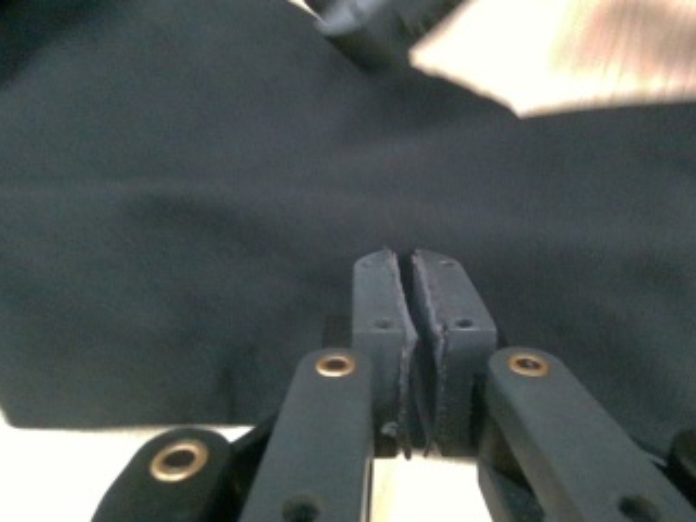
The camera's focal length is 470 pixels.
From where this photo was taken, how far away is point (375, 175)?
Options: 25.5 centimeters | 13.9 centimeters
13.9 centimeters
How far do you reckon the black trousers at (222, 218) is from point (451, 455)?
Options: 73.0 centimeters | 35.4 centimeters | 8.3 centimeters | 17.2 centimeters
8.3 centimeters
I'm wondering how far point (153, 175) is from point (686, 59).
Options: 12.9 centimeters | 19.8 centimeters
19.8 centimeters
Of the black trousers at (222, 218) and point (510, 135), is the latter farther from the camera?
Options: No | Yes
Yes
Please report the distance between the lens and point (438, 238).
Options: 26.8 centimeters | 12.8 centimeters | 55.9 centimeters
12.8 centimeters
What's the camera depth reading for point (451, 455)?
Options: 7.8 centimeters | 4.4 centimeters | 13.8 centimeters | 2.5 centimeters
7.8 centimeters
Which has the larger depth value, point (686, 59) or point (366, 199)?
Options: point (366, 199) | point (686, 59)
point (686, 59)
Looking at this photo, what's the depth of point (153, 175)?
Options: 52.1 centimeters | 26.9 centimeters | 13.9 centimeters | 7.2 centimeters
13.9 centimeters
